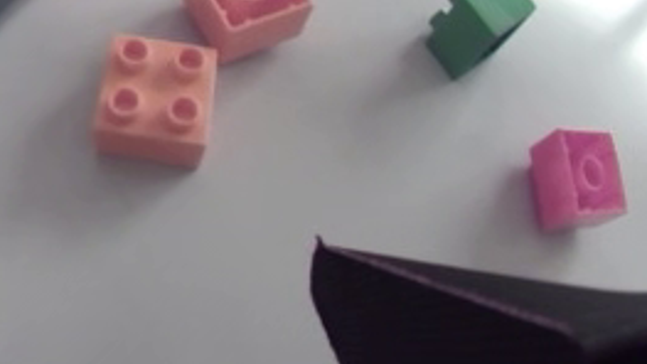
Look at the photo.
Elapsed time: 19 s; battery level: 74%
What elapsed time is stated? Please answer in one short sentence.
The stated elapsed time is 19 seconds.
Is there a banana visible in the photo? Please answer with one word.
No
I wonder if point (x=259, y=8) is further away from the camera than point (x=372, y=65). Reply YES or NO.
NO
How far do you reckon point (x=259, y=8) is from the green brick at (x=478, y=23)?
approximately 0.077 m
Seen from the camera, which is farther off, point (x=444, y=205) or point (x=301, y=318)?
point (x=444, y=205)
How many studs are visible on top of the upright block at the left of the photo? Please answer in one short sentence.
There are four studs visible on top of the block.
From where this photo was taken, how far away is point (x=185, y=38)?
approximately 0.180 m
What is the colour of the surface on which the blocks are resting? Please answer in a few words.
White or light grey.
